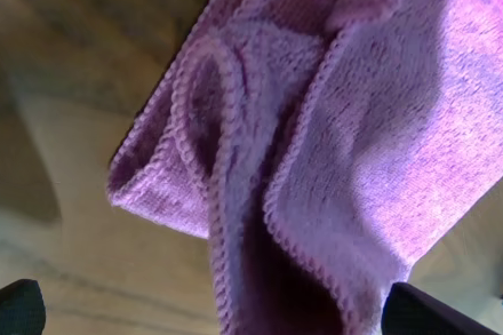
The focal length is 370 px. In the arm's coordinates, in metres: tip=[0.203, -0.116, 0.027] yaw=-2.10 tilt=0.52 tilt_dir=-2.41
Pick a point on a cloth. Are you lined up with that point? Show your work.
Cloth: at (365, 86)
Where the gripper would land: (206, 300)
Error right in the image ≈ 0.057 m
Error up in the image ≈ 0.043 m
Image right, in the arm's axes = (cos(yaw), sin(yaw)) = (cos(-2.10), sin(-2.10)) = (-0.505, -0.863)
Image up, in the arm's axes = (-sin(yaw), cos(yaw)) = (0.863, -0.505)
Move = error right × image right + error up × image up = 0.057 × (-0.505, -0.863) + 0.043 × (0.863, -0.505) = (0.008, -0.071) m
New position = tip + move = (0.203, -0.116) + (0.008, -0.071) = (0.211, -0.187) m
Length of the move = √(0.008² + (-0.071)²) = 0.071 m
Lined up (within 0.02 m)? 0.071 ≥ 0.02, so no
